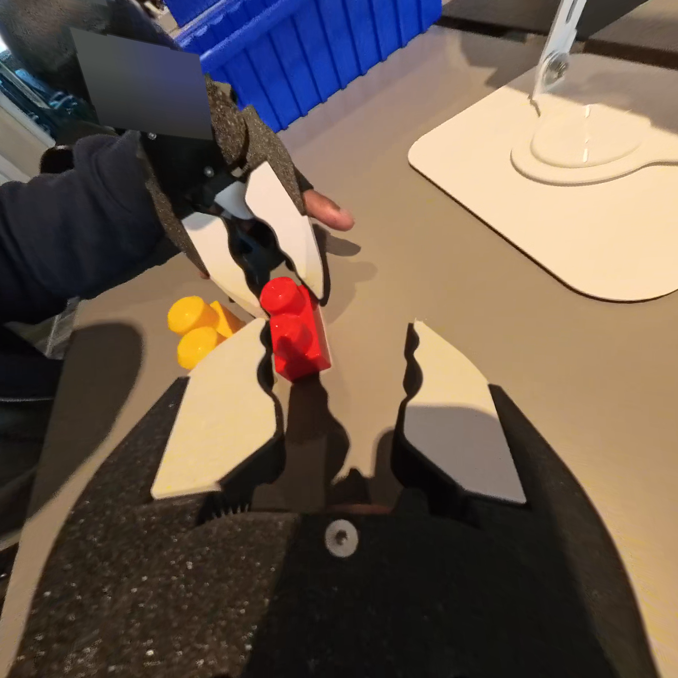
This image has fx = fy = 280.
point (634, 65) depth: 21.5 centimeters
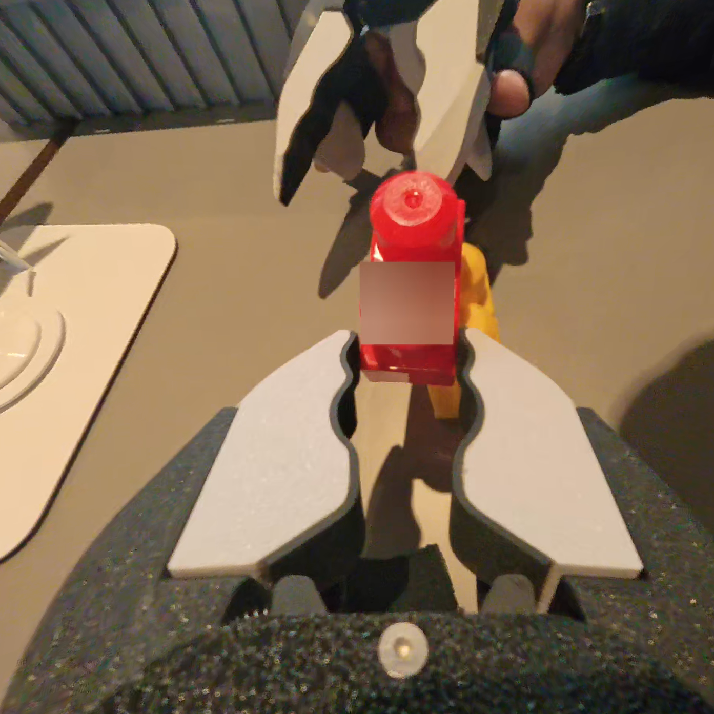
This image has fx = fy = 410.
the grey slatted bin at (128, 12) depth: 34.1 centimeters
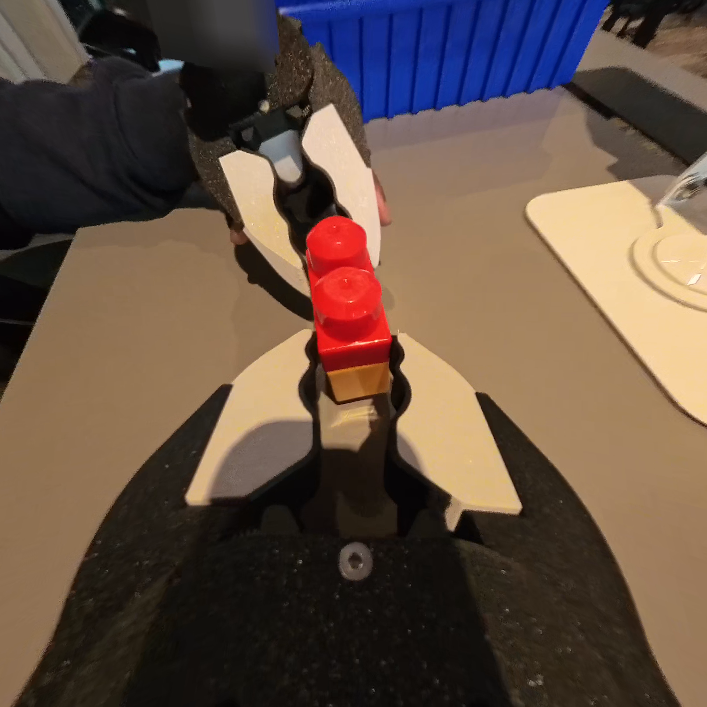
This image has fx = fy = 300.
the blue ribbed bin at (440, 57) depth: 33.5 centimeters
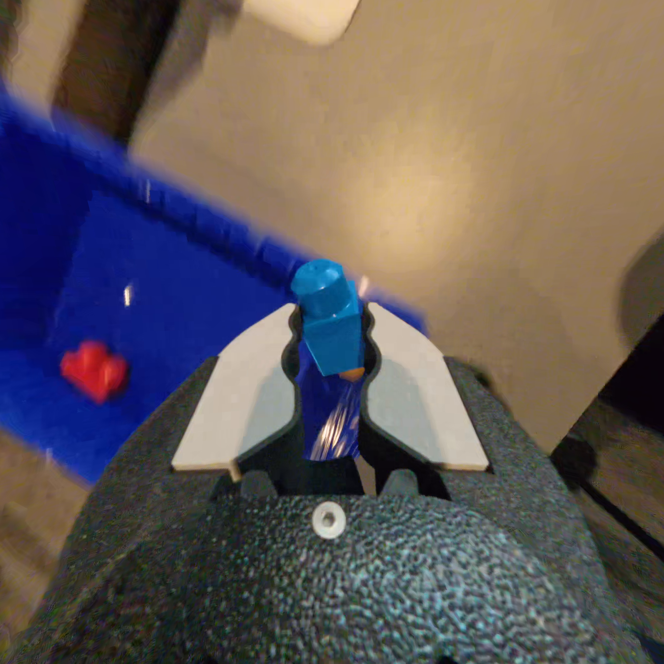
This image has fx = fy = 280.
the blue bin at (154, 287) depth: 33.8 centimeters
